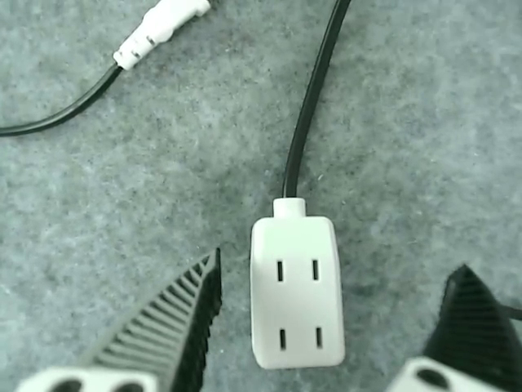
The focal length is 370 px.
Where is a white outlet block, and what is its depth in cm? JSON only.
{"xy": [295, 294], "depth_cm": 11.0}
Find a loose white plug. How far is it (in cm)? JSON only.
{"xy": [158, 24], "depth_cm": 11.5}
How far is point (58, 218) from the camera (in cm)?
13.0
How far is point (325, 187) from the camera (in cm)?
13.0
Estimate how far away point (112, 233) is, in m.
0.131
